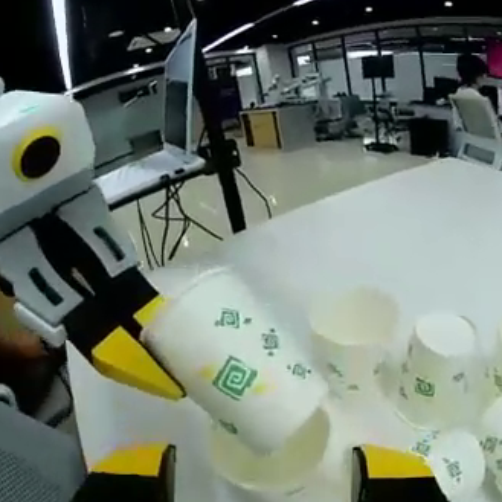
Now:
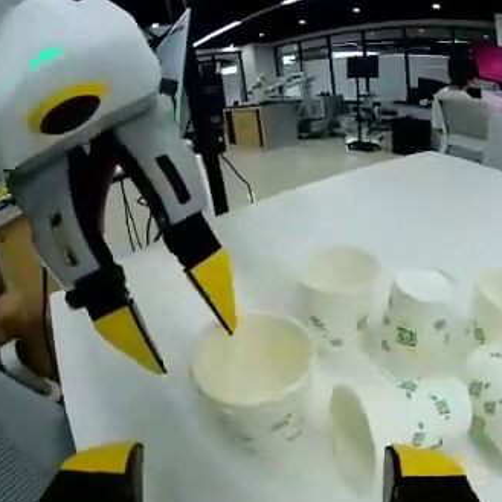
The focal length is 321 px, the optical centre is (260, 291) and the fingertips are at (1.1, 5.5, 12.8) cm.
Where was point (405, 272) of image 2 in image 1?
[426, 317]
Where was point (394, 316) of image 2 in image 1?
[413, 366]
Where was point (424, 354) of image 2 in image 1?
[441, 404]
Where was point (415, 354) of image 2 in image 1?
[432, 404]
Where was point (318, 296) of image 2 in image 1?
[334, 346]
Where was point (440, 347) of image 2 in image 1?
[458, 396]
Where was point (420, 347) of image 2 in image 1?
[437, 397]
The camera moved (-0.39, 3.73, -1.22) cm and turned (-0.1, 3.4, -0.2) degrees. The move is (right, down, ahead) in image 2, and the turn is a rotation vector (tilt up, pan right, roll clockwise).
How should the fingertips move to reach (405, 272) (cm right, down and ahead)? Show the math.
Same point in image 1: (426, 317)
Lens distortion: too large to triangulate
Depth ≈ 24.3 cm
Right of the camera ≈ 11.8 cm
Down from the camera ≈ -1.6 cm
Offset = (right, down, depth) - fingertips = (11.8, -1.6, 24.3) - (1.1, 5.5, 12.8) = (10.7, -7.1, 11.5) cm
Between the fingers? no
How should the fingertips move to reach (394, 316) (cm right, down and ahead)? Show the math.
Same point in image 1: (413, 366)
Lens distortion: too large to triangulate
Depth ≈ 23.8 cm
Right of the camera ≈ 10.6 cm
Down from the camera ≈ 2.0 cm
Offset = (right, down, depth) - fingertips = (10.6, 2.0, 23.8) - (1.1, 5.5, 12.8) = (9.5, -3.5, 11.0) cm
Between the fingers? no
